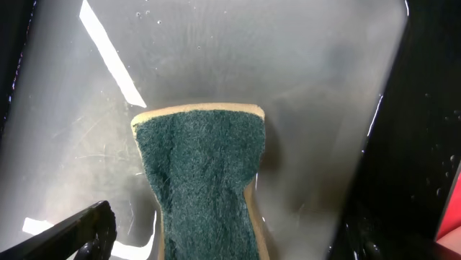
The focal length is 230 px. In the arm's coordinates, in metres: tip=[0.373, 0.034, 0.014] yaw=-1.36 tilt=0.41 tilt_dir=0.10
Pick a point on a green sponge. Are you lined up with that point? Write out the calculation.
Green sponge: pixel (202, 173)
Where the gripper would land: (228, 213)
Gap right in the picture: about -0.011 m
Gap up in the picture: about 0.018 m
Picture right, in the arm's axes = (cos(yaw), sin(yaw)) = (cos(-1.36), sin(-1.36)) = (0.209, -0.978)
Picture up, in the arm's axes = (-sin(yaw), cos(yaw)) = (0.978, 0.209)
Move = gap right * picture right + gap up * picture up = -0.011 * (0.209, -0.978) + 0.018 * (0.978, 0.209) = (0.015, 0.015) m
Goal = tip + move = (0.373, 0.034) + (0.015, 0.015) = (0.388, 0.049) m
Distance to move = sqrt(0.015^2 + 0.015^2) = 0.021 m
Lined up (within 0.02 m)? 0.021 >= 0.02, so no
